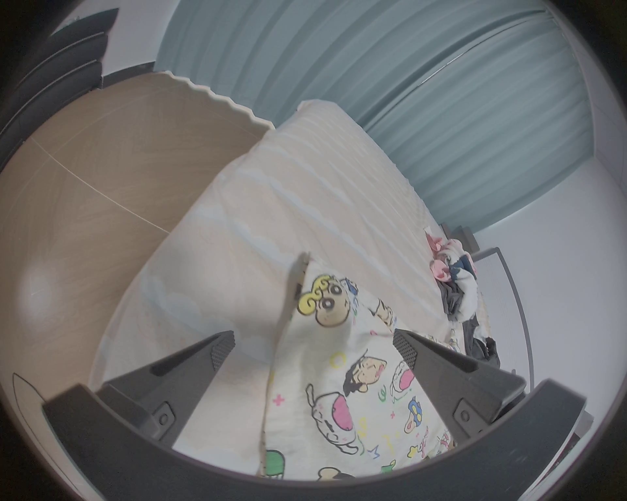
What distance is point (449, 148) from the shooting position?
903mm

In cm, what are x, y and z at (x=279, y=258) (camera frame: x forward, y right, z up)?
(14.4, -2.9, -0.7)

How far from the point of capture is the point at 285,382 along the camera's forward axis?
93 mm

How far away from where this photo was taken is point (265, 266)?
132mm

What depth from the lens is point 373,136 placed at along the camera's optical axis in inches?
38.44

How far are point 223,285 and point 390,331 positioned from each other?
0.597 ft

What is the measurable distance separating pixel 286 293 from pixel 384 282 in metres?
0.165

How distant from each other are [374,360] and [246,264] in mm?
152

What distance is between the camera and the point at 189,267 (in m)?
0.101

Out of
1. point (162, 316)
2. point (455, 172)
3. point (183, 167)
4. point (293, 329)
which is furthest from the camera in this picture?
point (455, 172)

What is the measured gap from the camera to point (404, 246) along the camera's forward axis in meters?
0.350

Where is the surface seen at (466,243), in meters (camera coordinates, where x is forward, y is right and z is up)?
(1.388, 1.601, 0.072)

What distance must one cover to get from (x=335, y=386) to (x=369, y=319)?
3.01 inches

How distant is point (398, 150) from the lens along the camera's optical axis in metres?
1.023

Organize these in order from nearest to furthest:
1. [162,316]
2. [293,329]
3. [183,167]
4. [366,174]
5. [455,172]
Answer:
1. [162,316]
2. [293,329]
3. [366,174]
4. [183,167]
5. [455,172]

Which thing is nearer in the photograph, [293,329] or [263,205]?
[293,329]

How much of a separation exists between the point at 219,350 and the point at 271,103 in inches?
52.62

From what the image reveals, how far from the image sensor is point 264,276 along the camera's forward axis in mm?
127

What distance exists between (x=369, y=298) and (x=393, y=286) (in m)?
0.098

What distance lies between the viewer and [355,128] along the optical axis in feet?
2.130

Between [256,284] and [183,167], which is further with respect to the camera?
[183,167]

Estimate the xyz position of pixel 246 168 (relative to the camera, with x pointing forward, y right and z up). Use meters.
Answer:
(0.179, -0.078, 0.097)

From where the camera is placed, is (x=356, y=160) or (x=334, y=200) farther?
(x=356, y=160)
